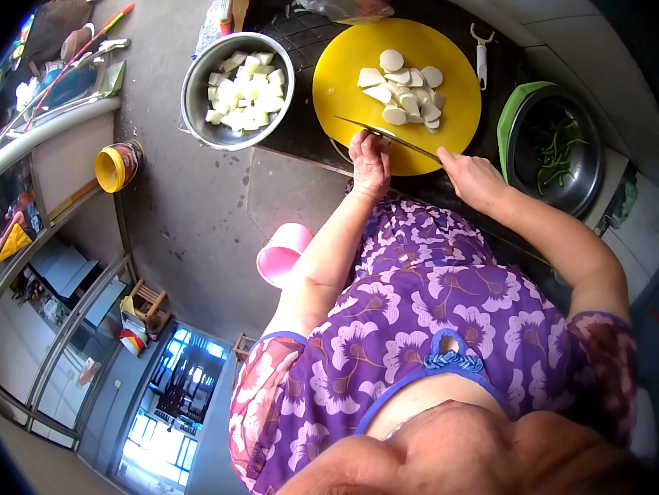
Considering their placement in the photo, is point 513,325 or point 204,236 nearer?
point 513,325

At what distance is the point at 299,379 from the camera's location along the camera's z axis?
0.197 m

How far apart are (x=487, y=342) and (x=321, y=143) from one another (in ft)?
1.533

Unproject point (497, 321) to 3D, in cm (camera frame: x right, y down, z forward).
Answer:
(14.7, 6.5, 18.2)

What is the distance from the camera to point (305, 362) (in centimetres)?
20.5

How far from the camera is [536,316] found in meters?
0.163

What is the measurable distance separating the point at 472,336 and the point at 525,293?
7.0 centimetres

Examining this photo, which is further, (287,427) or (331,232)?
(331,232)

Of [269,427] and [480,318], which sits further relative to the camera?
[480,318]

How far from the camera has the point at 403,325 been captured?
0.721 feet

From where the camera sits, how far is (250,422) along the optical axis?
0.529 ft

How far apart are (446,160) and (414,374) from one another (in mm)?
297

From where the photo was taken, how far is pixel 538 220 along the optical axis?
25.7cm

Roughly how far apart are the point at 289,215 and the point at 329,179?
0.359 meters

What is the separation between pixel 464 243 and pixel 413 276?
0.513 ft

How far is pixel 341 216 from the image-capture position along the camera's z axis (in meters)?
0.443

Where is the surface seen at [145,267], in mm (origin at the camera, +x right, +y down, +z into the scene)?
(-1945, 193, 2153)

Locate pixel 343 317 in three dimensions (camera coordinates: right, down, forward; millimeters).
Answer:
(13, 65, 231)

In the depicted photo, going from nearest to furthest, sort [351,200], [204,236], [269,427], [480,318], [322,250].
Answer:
[269,427]
[480,318]
[322,250]
[351,200]
[204,236]

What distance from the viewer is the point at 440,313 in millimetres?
217

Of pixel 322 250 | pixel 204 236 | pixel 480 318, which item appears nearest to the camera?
pixel 480 318

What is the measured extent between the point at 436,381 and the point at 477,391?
0.126 ft

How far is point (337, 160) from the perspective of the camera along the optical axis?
51.7 centimetres
